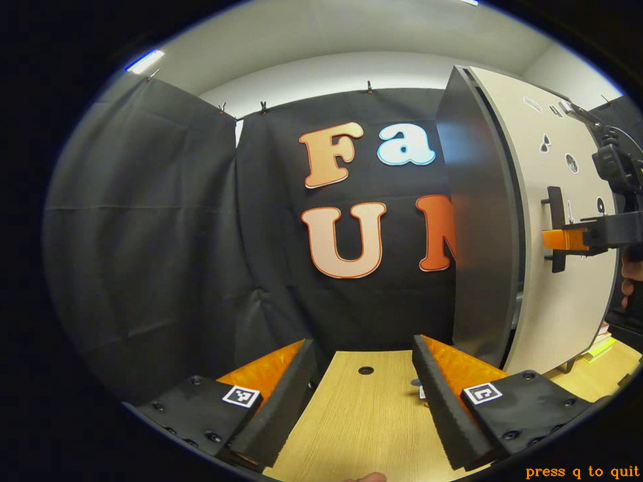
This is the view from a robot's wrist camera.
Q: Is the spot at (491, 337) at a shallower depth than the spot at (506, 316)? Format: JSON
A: {"result": false}
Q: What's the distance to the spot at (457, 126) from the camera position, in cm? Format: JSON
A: {"result_cm": 37.7}
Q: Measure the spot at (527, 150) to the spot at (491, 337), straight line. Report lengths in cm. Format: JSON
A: {"result_cm": 41.6}
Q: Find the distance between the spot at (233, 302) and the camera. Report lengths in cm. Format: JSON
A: {"result_cm": 72.4}
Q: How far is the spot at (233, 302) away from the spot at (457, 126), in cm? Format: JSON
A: {"result_cm": 94.6}
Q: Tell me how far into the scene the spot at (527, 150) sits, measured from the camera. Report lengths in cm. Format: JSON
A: {"result_cm": 19.6}
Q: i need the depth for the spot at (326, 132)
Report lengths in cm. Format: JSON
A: {"result_cm": 82.7}
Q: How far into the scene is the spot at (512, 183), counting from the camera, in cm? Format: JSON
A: {"result_cm": 22.6}
